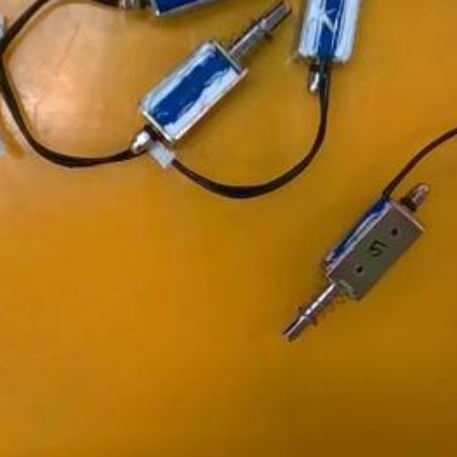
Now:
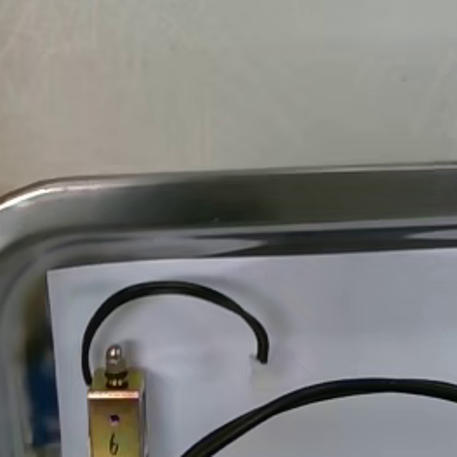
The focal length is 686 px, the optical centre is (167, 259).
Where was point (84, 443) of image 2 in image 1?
out of view
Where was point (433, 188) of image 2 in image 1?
out of view
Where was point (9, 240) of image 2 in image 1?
out of view
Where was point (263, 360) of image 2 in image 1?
out of view
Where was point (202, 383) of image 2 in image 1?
out of view
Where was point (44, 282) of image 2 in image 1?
out of view
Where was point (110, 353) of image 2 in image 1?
out of view
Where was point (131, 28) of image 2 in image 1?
out of view
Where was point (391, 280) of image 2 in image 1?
out of view
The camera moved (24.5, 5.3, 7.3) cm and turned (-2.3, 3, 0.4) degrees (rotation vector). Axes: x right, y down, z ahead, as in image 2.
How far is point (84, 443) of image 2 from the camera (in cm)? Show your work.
Same point in image 1: out of view, so can't triangulate
Depth ≈ 18.4 cm
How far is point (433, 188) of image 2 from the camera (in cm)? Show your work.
Same point in image 1: out of view, so can't triangulate
Depth ≈ 14.6 cm
